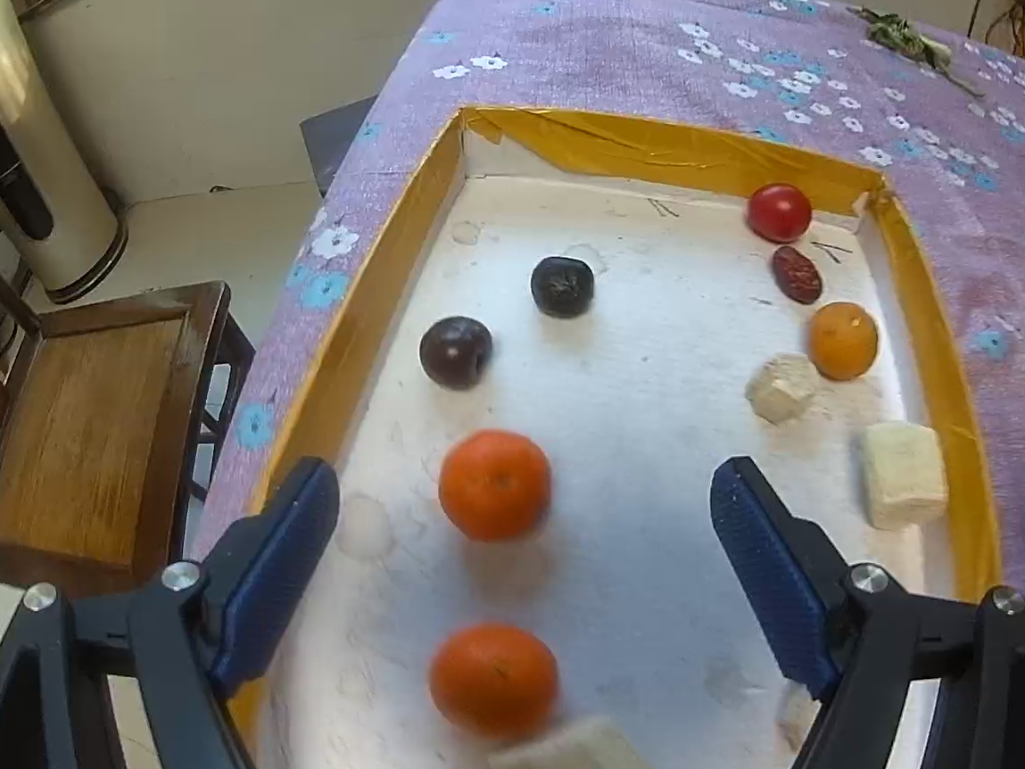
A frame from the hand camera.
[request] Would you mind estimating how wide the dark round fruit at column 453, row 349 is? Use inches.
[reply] 1.0 in
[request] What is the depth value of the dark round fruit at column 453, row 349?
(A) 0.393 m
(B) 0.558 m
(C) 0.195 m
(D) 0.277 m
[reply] C
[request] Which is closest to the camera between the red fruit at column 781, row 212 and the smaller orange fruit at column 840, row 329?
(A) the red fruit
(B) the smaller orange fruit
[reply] B
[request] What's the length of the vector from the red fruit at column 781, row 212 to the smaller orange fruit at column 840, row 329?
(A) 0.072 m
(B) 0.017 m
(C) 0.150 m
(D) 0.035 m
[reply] A
